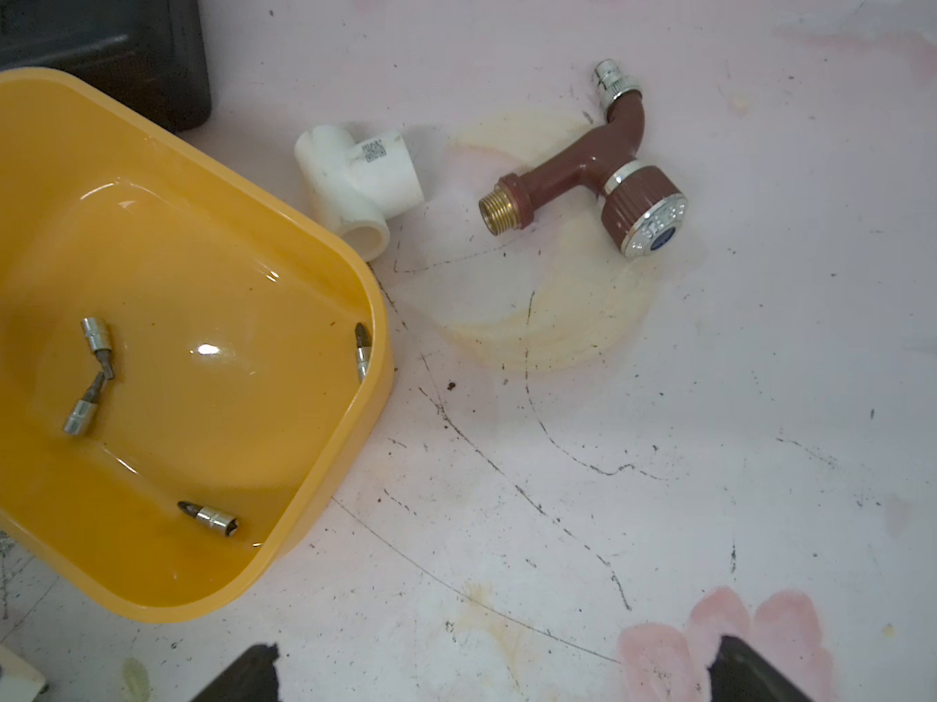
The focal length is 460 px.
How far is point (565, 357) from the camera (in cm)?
25.4
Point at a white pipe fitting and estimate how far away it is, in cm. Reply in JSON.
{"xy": [365, 186], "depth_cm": 23.7}
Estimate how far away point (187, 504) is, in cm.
23.9
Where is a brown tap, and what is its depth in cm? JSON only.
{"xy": [644, 207], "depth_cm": 22.7}
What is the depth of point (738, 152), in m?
0.27
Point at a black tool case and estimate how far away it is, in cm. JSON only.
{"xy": [95, 38], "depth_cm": 22.2}
